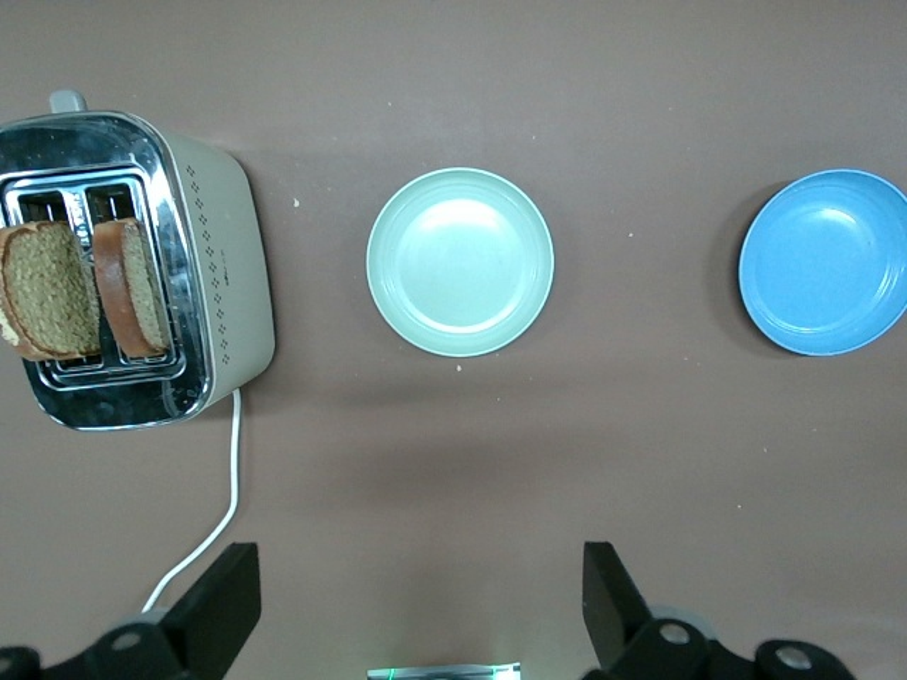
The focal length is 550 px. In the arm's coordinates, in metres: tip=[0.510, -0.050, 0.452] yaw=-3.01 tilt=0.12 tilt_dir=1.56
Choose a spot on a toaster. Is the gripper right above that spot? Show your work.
Toaster: pixel (80, 166)
Where the gripper would land: (455, 318)
Error right in the picture ≈ -0.276 m
Error up in the picture ≈ 0.150 m
Picture right, in the arm's axes = (cos(yaw), sin(yaw)) = (cos(-3.01), sin(-3.01)) = (-0.991, -0.131)
Picture up, in the arm's axes = (-sin(yaw), cos(yaw)) = (0.131, -0.991)
Move = error right × picture right + error up × picture up = -0.276 × (-0.991, -0.131) + 0.150 × (0.131, -0.991) = (0.293, -0.112) m
Goal = tip + move = (0.510, -0.050) + (0.293, -0.112) = (0.803, -0.162) m
Distance to move = √(0.293² + (-0.112)²) = 0.314 m
Lined up (within 0.02 m)? 0.314 ≥ 0.02, so no
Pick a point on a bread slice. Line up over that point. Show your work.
Bread slice: pixel (48, 296)
Where the gripper would land: (455, 318)
Error right in the picture ≈ -0.304 m
Error up in the picture ≈ 0.054 m
Picture right, in the arm's axes = (cos(yaw), sin(yaw)) = (cos(-3.01), sin(-3.01)) = (-0.991, -0.131)
Picture up, in the arm's axes = (-sin(yaw), cos(yaw)) = (0.131, -0.991)
Move = error right × picture right + error up × picture up = -0.304 × (-0.991, -0.131) + 0.054 × (0.131, -0.991) = (0.308, -0.014) m
Goal = tip + move = (0.510, -0.050) + (0.308, -0.014) = (0.818, -0.064) m
Distance to move = √(0.308² + (-0.014)²) = 0.308 m
Lined up already (within 0.02 m)? 0.308 ≥ 0.02, so no
